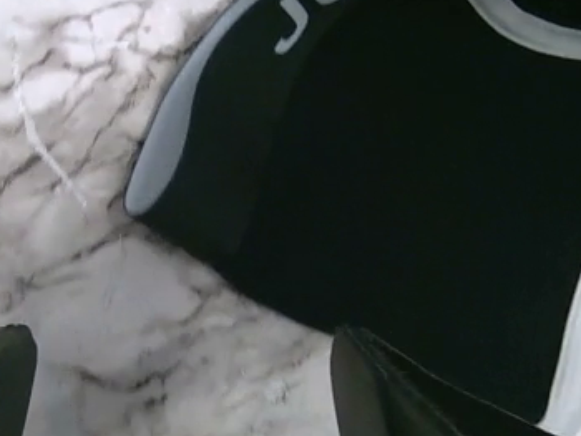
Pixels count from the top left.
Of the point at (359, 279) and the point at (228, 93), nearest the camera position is the point at (228, 93).
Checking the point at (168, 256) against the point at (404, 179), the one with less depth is the point at (168, 256).
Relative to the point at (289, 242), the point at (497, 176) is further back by 0.035 metres.
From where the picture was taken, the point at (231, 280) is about 0.186 metres away.
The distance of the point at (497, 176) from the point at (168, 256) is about 0.115 metres.
